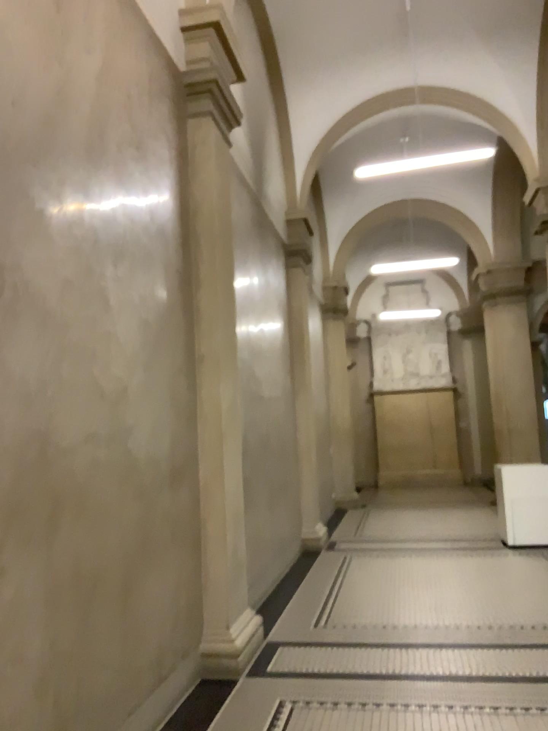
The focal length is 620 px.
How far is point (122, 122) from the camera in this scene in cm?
347

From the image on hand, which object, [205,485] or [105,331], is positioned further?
[205,485]

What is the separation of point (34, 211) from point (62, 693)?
6.41ft

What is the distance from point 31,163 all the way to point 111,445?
1.36 metres

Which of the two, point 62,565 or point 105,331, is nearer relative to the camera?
point 62,565

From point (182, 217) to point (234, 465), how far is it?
1.84 meters

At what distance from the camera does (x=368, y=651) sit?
14.0ft

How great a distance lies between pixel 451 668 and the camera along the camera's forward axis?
3930 millimetres

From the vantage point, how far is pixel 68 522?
262 centimetres

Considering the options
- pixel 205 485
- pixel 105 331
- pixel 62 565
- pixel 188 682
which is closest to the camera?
pixel 62 565

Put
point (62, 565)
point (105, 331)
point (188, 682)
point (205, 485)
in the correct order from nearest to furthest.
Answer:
point (62, 565) < point (105, 331) < point (188, 682) < point (205, 485)

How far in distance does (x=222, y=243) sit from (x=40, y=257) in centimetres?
221

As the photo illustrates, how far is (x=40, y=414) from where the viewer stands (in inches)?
97.4

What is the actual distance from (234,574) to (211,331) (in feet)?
5.84

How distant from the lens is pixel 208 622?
4223mm

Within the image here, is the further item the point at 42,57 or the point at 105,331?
the point at 105,331

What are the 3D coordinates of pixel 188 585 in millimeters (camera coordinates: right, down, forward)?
(-570, 1458, 4051)

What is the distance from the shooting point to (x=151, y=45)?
4.00 metres

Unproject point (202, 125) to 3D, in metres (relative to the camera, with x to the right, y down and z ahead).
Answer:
(-0.55, -1.81, 4.68)

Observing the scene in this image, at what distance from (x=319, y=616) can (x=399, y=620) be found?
0.62 meters

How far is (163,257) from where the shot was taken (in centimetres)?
393

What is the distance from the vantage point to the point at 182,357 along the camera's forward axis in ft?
13.6

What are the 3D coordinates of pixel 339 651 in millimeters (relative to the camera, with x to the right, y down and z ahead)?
(452, 2013, 4316)
